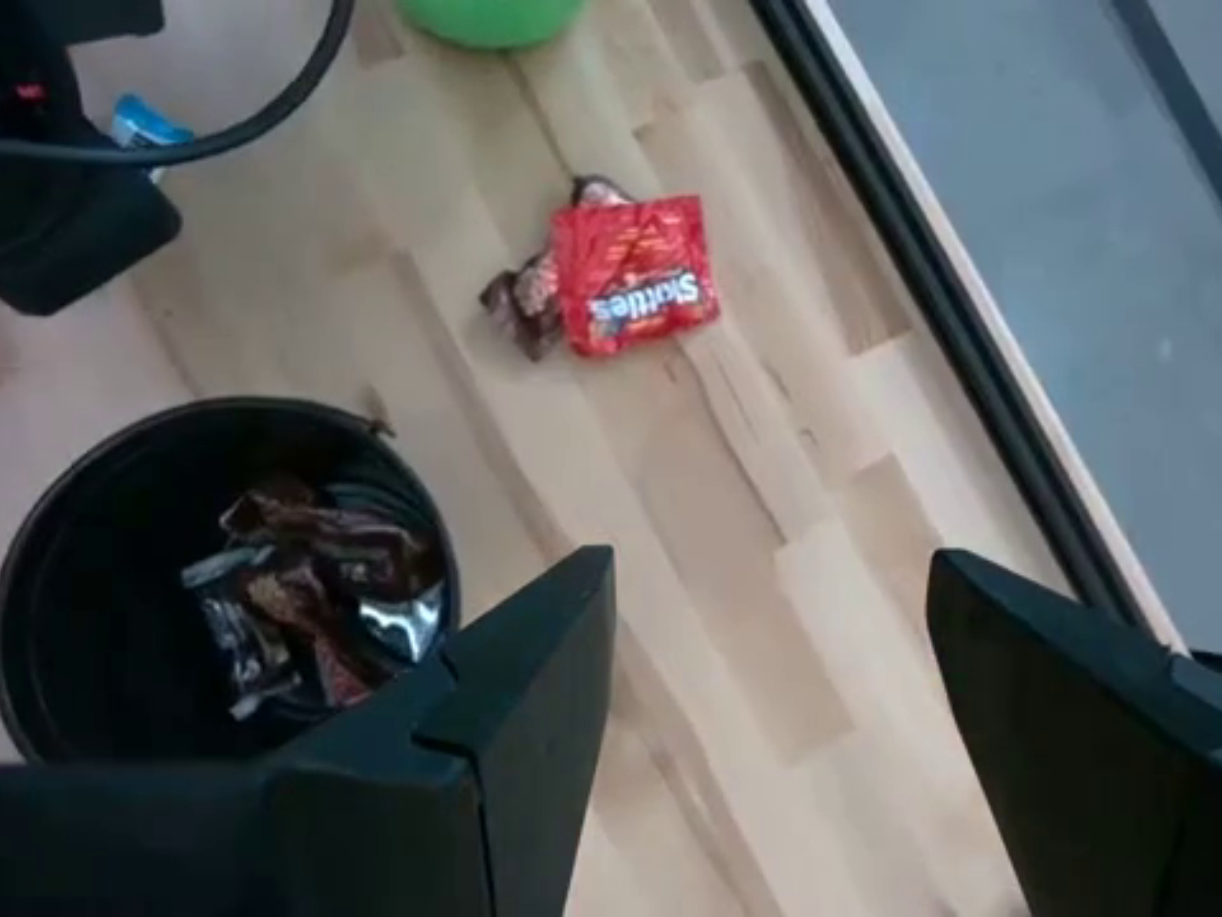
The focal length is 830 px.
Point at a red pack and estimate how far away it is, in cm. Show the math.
Location: (630, 250)
Edge pixels: (562, 286), (707, 262)
Size in the image = sqrt((707 - 562)^2 + (286 - 262)^2) = 147 px
Actual size ≈ 7.7 cm
Distance = focal length * actual size / size in the image = 830 * 7.7 / 147 = 43.5 cm
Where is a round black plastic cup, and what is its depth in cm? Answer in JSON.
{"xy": [103, 658], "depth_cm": 30.7}
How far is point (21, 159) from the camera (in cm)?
27.0
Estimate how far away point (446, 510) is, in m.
0.399
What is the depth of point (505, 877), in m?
0.066
